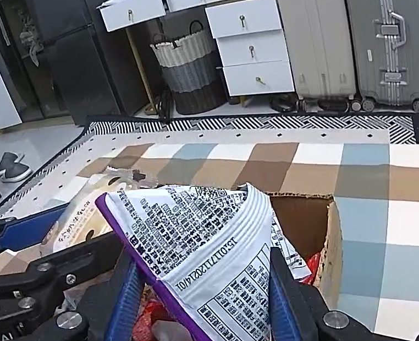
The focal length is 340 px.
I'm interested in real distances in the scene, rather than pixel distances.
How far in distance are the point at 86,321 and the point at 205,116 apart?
94.30 inches

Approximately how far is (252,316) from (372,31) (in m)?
1.921

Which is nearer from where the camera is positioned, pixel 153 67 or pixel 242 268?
pixel 242 268

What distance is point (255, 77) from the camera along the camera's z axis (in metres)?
2.124

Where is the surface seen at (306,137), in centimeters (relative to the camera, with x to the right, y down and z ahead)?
(52.6, -18.2, 177.3)

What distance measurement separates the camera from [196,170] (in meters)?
0.634

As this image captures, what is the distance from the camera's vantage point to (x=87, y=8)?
2382 mm

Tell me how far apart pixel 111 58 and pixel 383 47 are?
207.4cm

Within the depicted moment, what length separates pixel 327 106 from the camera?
1.954m

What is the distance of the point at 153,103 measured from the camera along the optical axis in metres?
2.879

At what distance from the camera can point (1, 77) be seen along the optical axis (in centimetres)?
328.4

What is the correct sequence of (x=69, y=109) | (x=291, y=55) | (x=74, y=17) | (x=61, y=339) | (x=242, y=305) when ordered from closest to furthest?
(x=61, y=339) < (x=242, y=305) < (x=291, y=55) < (x=74, y=17) < (x=69, y=109)

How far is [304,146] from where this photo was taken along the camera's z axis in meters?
0.588

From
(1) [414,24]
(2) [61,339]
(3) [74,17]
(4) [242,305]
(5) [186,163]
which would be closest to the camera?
(2) [61,339]

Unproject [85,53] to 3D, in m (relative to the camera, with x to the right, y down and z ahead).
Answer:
(-1.051, -1.002, 2.636)

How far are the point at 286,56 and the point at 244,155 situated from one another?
153.0 cm

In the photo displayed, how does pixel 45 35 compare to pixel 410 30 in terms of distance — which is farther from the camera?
pixel 45 35

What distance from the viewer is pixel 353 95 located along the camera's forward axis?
6.154ft

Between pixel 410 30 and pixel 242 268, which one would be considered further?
pixel 410 30

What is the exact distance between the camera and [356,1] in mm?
1558

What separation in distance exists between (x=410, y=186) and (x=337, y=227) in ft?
0.835

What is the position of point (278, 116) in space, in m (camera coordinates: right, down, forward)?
(0.439, -0.345, 2.099)

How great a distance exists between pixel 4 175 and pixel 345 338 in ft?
9.571
